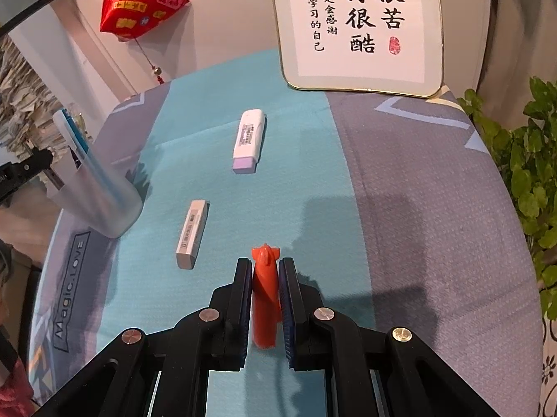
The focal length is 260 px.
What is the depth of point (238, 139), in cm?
25.4
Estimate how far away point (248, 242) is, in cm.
20.8
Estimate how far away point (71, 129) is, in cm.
16.9
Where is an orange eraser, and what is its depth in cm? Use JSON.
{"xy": [264, 298], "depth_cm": 11.3}
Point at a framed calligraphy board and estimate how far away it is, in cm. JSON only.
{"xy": [358, 4], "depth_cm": 20.2}
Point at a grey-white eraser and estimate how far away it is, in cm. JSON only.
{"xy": [192, 234], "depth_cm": 21.6}
